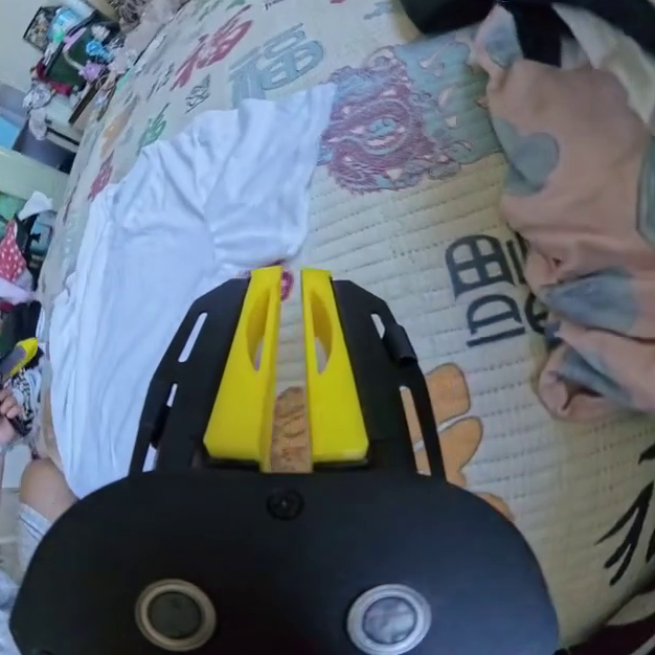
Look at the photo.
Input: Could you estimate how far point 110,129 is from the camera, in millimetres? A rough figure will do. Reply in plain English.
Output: I'd estimate 574 mm.
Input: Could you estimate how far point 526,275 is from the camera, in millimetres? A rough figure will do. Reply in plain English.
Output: I'd estimate 158 mm.
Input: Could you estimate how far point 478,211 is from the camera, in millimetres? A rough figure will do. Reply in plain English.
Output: I'd estimate 175 mm.
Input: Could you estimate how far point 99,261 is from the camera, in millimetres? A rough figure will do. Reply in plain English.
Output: I'd estimate 403 mm.
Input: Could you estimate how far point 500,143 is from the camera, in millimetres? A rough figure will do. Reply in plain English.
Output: I'd estimate 167 mm.
